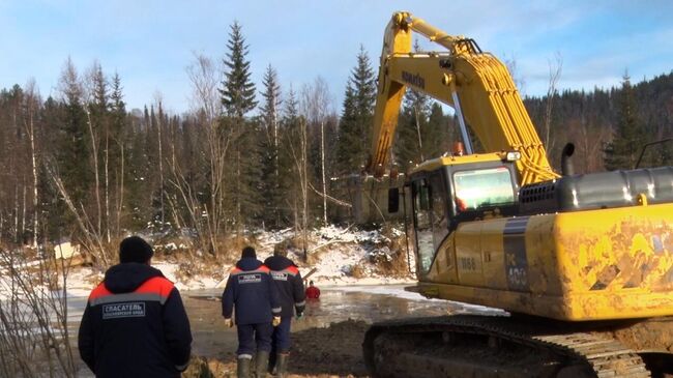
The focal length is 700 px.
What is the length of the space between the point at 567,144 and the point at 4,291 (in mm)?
5622

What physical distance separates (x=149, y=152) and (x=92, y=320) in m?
59.9

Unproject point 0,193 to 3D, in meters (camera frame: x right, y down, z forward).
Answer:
(-3.96, 0.05, 8.25)

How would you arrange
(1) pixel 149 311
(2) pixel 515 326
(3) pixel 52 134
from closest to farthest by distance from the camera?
(1) pixel 149 311
(2) pixel 515 326
(3) pixel 52 134

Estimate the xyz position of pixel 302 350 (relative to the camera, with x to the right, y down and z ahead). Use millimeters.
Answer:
(-511, 2454, 10641)

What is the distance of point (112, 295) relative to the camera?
4.52 m

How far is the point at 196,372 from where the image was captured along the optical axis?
7910 millimetres

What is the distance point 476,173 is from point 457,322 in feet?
5.63

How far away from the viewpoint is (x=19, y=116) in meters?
53.4

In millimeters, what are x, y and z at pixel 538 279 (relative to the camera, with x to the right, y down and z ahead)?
(1763, 785, 6102)

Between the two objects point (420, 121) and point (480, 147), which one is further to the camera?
point (420, 121)

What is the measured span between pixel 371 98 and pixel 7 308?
4241 centimetres

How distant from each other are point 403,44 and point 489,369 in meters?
6.79

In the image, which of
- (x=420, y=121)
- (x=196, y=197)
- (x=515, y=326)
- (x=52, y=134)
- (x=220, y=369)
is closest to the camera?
(x=515, y=326)

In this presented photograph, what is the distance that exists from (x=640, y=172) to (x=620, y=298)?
1.44 m

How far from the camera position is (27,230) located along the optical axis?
6.82m

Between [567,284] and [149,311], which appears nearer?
[149,311]

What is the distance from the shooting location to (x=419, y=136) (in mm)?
41500

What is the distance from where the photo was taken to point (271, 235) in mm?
37562

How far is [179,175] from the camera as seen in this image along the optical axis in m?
34.4

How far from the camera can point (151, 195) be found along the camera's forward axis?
51500mm

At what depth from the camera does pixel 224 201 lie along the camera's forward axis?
34.7m
